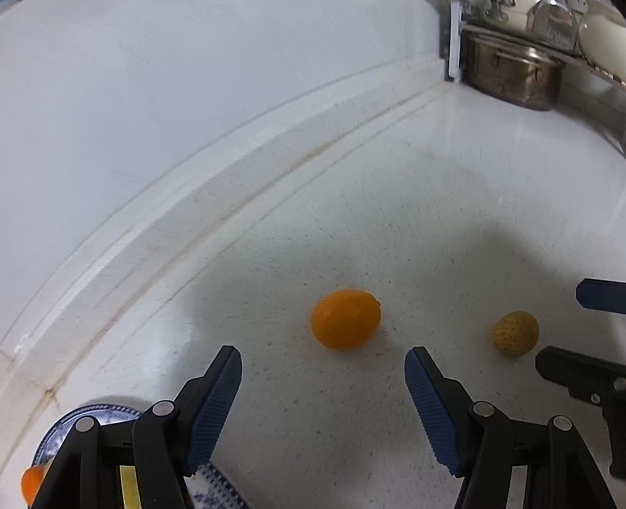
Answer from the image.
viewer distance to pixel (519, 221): 190 millimeters
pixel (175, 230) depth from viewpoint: 208 millimeters
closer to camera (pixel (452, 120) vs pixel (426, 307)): pixel (426, 307)
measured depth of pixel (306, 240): 210 millimeters
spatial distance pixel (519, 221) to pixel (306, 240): 170 millimeters
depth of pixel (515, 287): 154 millimeters
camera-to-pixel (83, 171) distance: 143 millimeters
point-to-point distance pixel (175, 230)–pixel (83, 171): 87 millimeters
